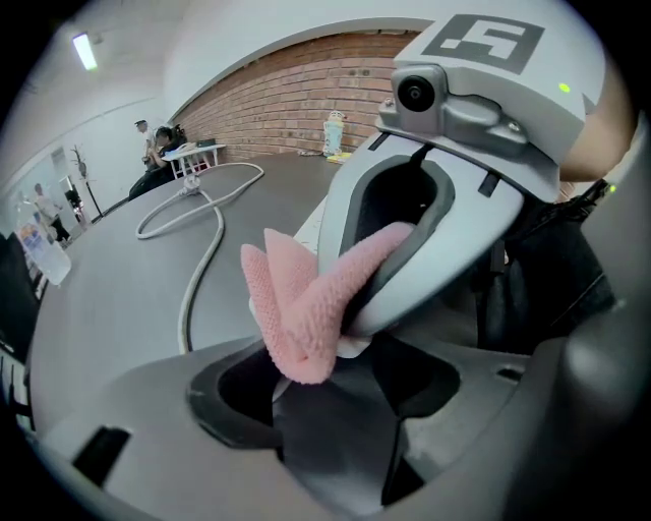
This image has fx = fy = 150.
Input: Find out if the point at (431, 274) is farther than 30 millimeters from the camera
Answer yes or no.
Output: yes
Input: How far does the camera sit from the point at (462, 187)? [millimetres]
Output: 61
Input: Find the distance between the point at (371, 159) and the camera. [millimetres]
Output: 94
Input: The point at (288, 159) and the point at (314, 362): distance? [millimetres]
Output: 709
